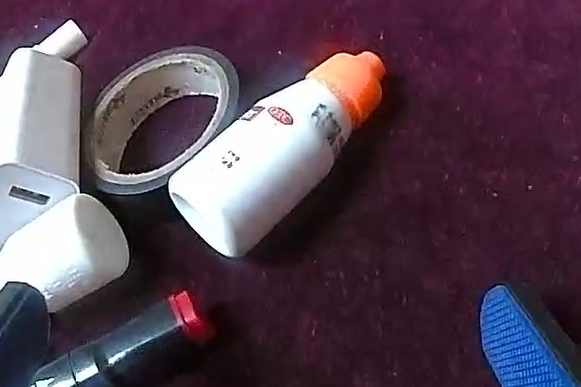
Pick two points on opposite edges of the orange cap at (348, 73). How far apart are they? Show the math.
Physical span ≈ 1.8 cm
Edges: (332, 56), (379, 104)
Span in pixels = √((379 − 332)² + (104 − 56)²) = 67 px
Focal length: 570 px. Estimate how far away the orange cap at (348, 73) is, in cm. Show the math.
Distance = focal length × physical span / span in pixels = 570 × 1.8 / 67 = 15.3 cm
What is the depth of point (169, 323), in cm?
12.9
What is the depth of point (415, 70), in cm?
16.9
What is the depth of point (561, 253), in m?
0.12
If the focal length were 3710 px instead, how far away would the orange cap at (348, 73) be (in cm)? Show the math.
Distance = focal length × physical span / span in pixels = 3710 × 1.8 / 67 = 99.7 cm
